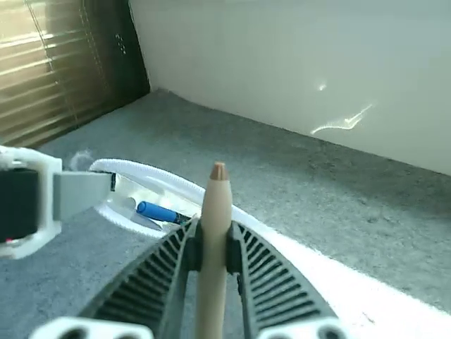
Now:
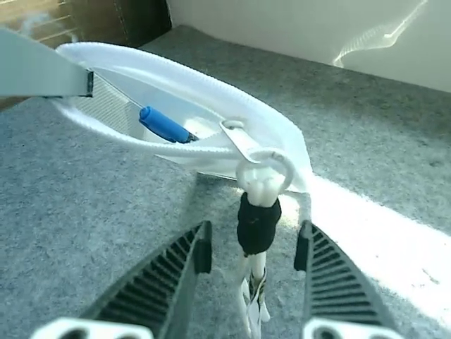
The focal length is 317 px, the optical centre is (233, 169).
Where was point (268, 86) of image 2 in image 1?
[237, 150]
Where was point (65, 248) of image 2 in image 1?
[65, 311]
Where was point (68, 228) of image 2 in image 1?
[65, 291]
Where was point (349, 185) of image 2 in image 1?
[304, 241]
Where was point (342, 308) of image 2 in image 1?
on the gripper
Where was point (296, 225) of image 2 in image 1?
hidden
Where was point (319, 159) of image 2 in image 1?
[280, 218]
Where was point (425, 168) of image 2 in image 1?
[364, 224]
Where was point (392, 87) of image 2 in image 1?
[338, 151]
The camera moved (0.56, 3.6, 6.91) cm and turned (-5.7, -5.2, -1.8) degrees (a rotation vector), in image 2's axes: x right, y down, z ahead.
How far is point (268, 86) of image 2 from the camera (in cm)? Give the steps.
In image 1: (237, 150)
Lens distortion: small
Corrected for the turn = (237, 150) rotated by (5.7, 5.2, 1.8) degrees = (267, 118)
Disparity in y = 118 − 86 = 32 px
Pixels from centre = 118 − 169 = -51 px
Depth = (focal length × move down − pixels from centre × move ahead) ÷ disparity = (317 × 3.6 − (-51) × 6.91) ÷ 32 = (1141.2 − (-352.41)) ÷ 32 = 1493.61 ÷ 32 = 46.7 cm
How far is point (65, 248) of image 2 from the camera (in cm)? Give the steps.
In image 1: (65, 311)
Lens distortion: small
Corrected for the turn = (65, 311) rotated by (5.7, 5.2, 1.8) degrees = (102, 265)
Disparity in x = 102 − 65 = 37 px
Pixels from centre = 102 − 233 = -131 px
Depth = (focal length × move right − pixels from centre × move ahead) ÷ disparity = (317 × 0.56 − (-131) × 6.91) ÷ 37 = (177.52 − (-905.21)) ÷ 37 = 1082.73 ÷ 37 = 29.3 cm
